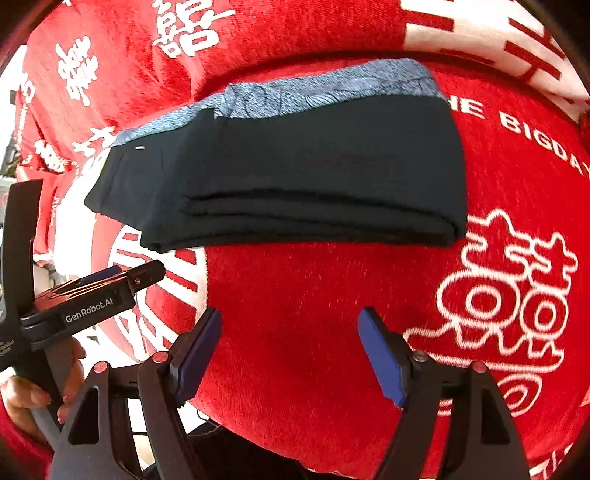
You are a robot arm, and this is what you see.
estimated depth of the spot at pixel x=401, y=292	5.9 inches
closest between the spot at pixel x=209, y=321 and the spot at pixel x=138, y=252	The spot at pixel x=209, y=321
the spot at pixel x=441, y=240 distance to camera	5.1 inches
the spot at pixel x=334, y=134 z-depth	6.1 inches
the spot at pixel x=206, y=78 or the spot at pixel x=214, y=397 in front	The spot at pixel x=214, y=397
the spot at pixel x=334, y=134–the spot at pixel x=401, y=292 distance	5.0 inches
